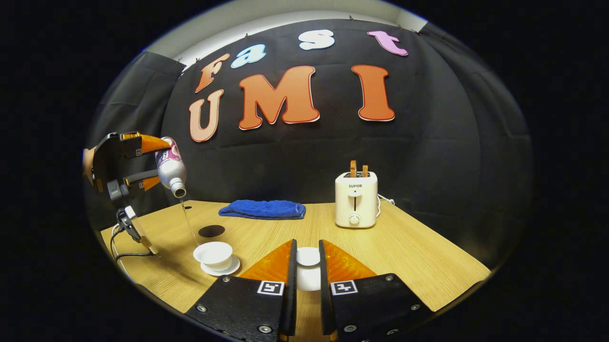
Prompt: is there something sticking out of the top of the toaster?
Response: yes, there is

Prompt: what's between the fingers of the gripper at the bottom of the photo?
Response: there's a small white object that looks like a cup between the orange and black fingers.

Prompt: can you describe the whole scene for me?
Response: it's a fisheye view of a wooden table in front of a black backdrop with big colourful letters on it. on the table there's a toaster, a blue cloth and a white bowl-like cup on a saucer. a gripper on the left holds a tilted bottle, and another gripper's fingers are at the bottom.

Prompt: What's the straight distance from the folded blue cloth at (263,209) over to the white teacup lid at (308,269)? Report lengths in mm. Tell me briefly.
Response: ~517 mm

